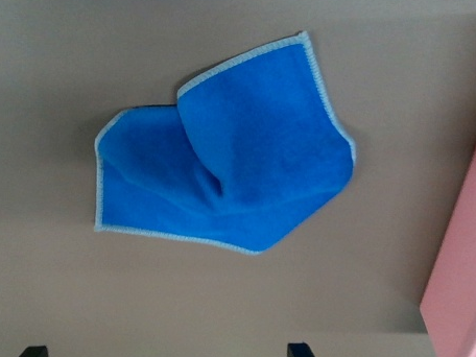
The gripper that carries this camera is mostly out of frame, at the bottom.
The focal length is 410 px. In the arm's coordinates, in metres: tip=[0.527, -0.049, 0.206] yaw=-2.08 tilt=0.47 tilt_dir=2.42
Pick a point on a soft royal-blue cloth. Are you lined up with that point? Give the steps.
Soft royal-blue cloth: at (228, 167)
Spot straight below the gripper: (205, 149)
Offset right in the image: about 0.019 m
Offset up in the image: about -0.011 m
Image right, in the arm's axes = (cos(yaw), sin(yaw)) = (cos(-2.08), sin(-2.08)) = (-0.487, -0.873)
Image up, in the arm's axes = (-sin(yaw), cos(yaw)) = (0.873, -0.487)
Move = offset right * image right + offset up * image up = 0.019 * (-0.487, -0.873) + (-0.011) * (0.873, -0.487) = (-0.019, -0.011) m
Goal = tip + move = (0.527, -0.049) + (-0.019, -0.011) = (0.508, -0.060) m
Distance to move = sqrt((-0.019)^2 + (-0.011)^2) = 0.022 m
Lined up (within 0.02 m)? 0.022 >= 0.02, so no
